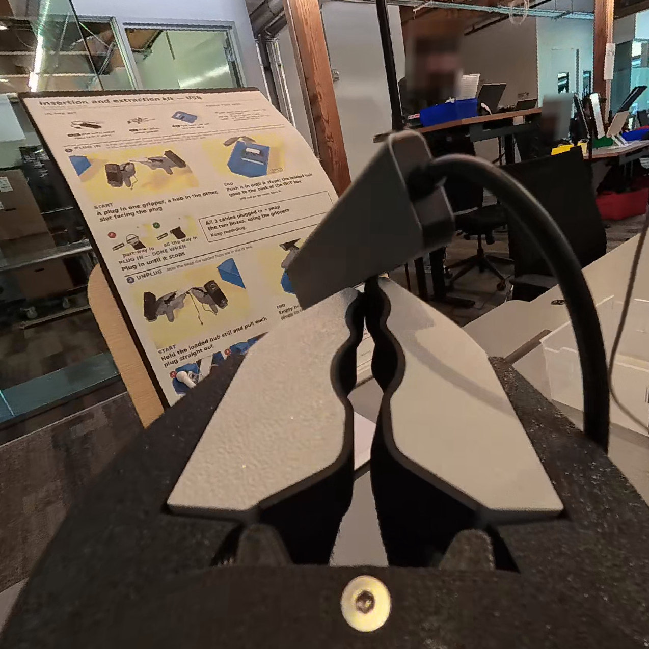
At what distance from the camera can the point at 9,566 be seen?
1.59m

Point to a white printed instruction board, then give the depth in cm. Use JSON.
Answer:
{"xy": [178, 208], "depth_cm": 45.9}

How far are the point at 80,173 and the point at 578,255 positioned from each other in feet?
5.43

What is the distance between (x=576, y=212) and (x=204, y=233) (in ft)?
5.18

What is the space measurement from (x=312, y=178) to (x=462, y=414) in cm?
50.6

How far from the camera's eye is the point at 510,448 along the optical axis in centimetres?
7.1

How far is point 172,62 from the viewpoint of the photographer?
420.3 centimetres

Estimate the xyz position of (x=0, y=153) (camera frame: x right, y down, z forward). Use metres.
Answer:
(-3.540, -1.926, 5.001)

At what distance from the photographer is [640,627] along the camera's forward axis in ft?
0.16

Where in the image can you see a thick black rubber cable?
[564,282]

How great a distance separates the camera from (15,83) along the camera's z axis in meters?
4.71

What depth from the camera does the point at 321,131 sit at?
9.930ft

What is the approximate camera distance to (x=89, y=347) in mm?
3822

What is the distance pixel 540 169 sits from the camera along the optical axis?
4.860 ft

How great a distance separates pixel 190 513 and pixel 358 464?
522 millimetres

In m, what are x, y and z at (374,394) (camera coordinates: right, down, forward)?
(0.094, 0.121, 0.715)
